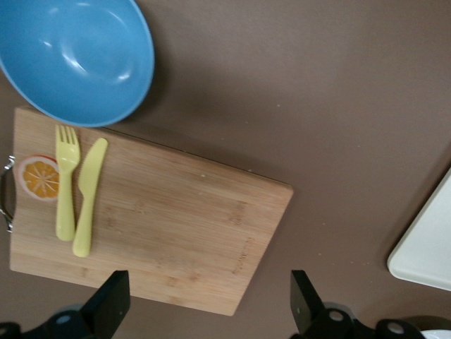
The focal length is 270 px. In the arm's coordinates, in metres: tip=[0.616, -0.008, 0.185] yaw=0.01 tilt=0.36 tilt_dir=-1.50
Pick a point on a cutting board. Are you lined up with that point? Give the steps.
Cutting board: at (188, 222)
Going straight down, the gripper lands at: (214, 155)
Error right in the picture ~ -0.038 m
Error up in the picture ~ -0.086 m
Picture right, in the arm's axes = (cos(yaw), sin(yaw)) = (cos(0.01), sin(0.01)) = (1.000, 0.010)
Picture up, in the arm's axes = (-sin(yaw), cos(yaw)) = (-0.010, 1.000)
Move = error right * picture right + error up * picture up = -0.038 * (1.000, 0.010) + (-0.086) * (-0.010, 1.000) = (-0.037, -0.086) m
Goal = tip + move = (0.616, -0.008) + (-0.037, -0.086) = (0.579, -0.094) m
Length of the move = sqrt((-0.037)**2 + (-0.086)**2) = 0.094 m
Lined up (within 0.02 m)? 0.094 >= 0.02, so no
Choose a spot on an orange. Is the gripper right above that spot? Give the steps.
Orange: at (38, 173)
Going straight down, the gripper lands at: (214, 155)
Error right in the picture ~ -0.208 m
Error up in the picture ~ -0.008 m
Picture right, in the arm's axes = (cos(yaw), sin(yaw)) = (cos(0.01), sin(0.01)) = (1.000, 0.010)
Picture up, in the arm's axes = (-sin(yaw), cos(yaw)) = (-0.010, 1.000)
Move = error right * picture right + error up * picture up = -0.208 * (1.000, 0.010) + (-0.008) * (-0.010, 1.000) = (-0.208, -0.010) m
Goal = tip + move = (0.616, -0.008) + (-0.208, -0.010) = (0.408, -0.018) m
Length of the move = sqrt((-0.208)**2 + (-0.010)**2) = 0.208 m
Lined up (within 0.02 m)? 0.208 >= 0.02, so no
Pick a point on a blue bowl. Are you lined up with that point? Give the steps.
Blue bowl: at (79, 58)
Going straight down, the gripper lands at: (214, 155)
Error right in the picture ~ -0.133 m
Error up in the picture ~ 0.115 m
Picture right, in the arm's axes = (cos(yaw), sin(yaw)) = (cos(0.01), sin(0.01)) = (1.000, 0.010)
Picture up, in the arm's axes = (-sin(yaw), cos(yaw)) = (-0.010, 1.000)
Move = error right * picture right + error up * picture up = -0.133 * (1.000, 0.010) + 0.115 * (-0.010, 1.000) = (-0.134, 0.114) m
Goal = tip + move = (0.616, -0.008) + (-0.134, 0.114) = (0.482, 0.106) m
Length of the move = sqrt((-0.134)**2 + 0.114**2) = 0.176 m
Lined up (within 0.02 m)? 0.176 >= 0.02, so no
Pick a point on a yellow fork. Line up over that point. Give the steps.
Yellow fork: at (68, 147)
Going straight down, the gripper lands at: (214, 155)
Error right in the picture ~ -0.165 m
Error up in the picture ~ 0.023 m
Picture right, in the arm's axes = (cos(yaw), sin(yaw)) = (cos(0.01), sin(0.01)) = (1.000, 0.010)
Picture up, in the arm's axes = (-sin(yaw), cos(yaw)) = (-0.010, 1.000)
Move = error right * picture right + error up * picture up = -0.165 * (1.000, 0.010) + 0.023 * (-0.010, 1.000) = (-0.165, 0.021) m
Goal = tip + move = (0.616, -0.008) + (-0.165, 0.021) = (0.451, 0.013) m
Length of the move = sqrt((-0.165)**2 + 0.021**2) = 0.166 m
Lined up before moving (within 0.02 m)? 0.166 >= 0.02, so no
